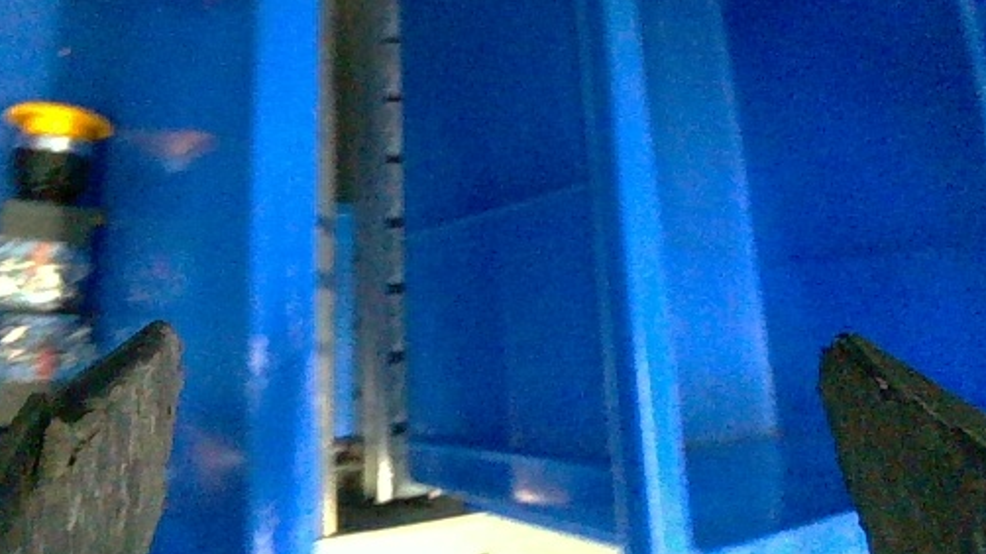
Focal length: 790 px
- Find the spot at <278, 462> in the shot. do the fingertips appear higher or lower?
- Higher.
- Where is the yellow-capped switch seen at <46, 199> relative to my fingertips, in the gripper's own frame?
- 14.3 cm left, then 7.7 cm down, then 16.2 cm forward.
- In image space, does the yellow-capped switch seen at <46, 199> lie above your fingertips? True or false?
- True.
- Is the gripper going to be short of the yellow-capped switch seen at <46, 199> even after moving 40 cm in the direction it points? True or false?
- False.
